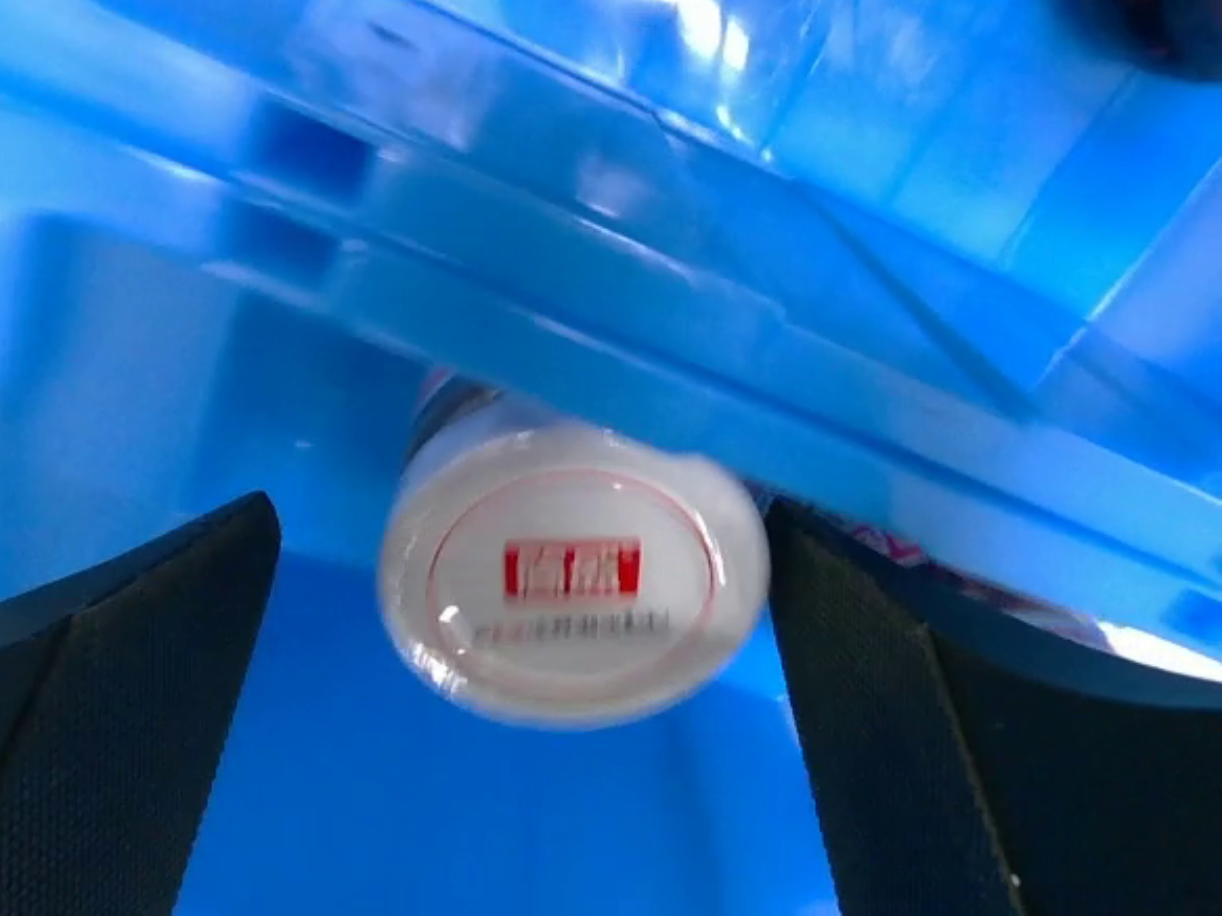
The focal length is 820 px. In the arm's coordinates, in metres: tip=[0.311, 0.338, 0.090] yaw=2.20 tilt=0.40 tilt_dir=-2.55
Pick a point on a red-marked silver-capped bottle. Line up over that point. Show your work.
Red-marked silver-capped bottle: pixel (573, 577)
Going straight down, the gripper lands at: (516, 516)
Gap right in the image ≈ 0.010 m
Gap up in the image ≈ 0.007 m (measured in the arm's xy plane; from this camera angle, the point appears below the landing spot)
Image right, in the arm's axes = (cos(yaw), sin(yaw)) = (cos(2.20), sin(2.20)) = (-0.589, 0.808)
Image up, in the arm's axes = (-sin(yaw), cos(yaw)) = (-0.808, -0.589)
Move = gap right * image right + gap up * image up = 0.010 * (-0.589, 0.808) + 0.007 * (-0.808, -0.589) = (-0.012, 0.004) m
Target = tip + move = (0.311, 0.338) + (-0.012, 0.004) = (0.299, 0.342) m
Distance to move = sqrt((-0.012)^2 + 0.004^2) = 0.013 m
Lined up already (within 0.02 m)? 0.013 < 0.02, so yes
